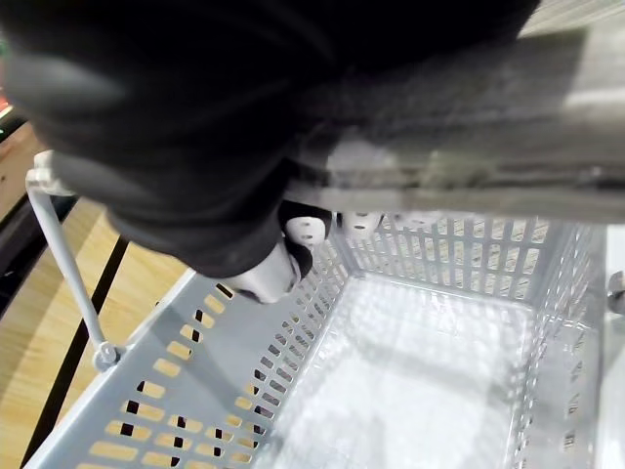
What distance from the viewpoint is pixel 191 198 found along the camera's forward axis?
0.057 meters

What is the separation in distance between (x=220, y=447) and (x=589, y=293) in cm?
26.4

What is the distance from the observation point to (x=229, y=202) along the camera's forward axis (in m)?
0.063

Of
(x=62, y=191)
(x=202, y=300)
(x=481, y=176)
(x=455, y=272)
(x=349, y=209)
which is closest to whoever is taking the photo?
(x=481, y=176)

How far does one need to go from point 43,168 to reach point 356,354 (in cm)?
29.3

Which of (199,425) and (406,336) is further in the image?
(406,336)

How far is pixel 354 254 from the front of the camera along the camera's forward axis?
35.7cm

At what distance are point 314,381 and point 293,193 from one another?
0.929ft

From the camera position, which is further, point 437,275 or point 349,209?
point 437,275

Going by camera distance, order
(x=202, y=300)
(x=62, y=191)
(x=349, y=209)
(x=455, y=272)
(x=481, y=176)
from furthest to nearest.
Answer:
1. (x=455, y=272)
2. (x=202, y=300)
3. (x=62, y=191)
4. (x=349, y=209)
5. (x=481, y=176)

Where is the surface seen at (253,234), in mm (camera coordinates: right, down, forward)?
(-13, -3, 73)

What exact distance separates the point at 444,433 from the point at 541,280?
0.502 feet

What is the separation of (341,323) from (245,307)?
0.136m

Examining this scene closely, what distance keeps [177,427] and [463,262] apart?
277mm

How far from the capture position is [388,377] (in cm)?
29.1

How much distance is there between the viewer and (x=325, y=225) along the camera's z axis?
4.06 inches

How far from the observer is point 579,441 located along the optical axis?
100 millimetres

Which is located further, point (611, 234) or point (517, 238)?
point (517, 238)

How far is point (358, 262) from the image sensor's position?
36.2 centimetres

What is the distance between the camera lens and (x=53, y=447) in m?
0.146

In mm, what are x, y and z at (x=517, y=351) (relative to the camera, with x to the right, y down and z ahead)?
(190, 95, 265)

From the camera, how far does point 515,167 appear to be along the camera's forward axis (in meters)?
0.050

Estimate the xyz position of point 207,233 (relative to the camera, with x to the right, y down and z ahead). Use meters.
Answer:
(-0.022, -0.003, 0.068)
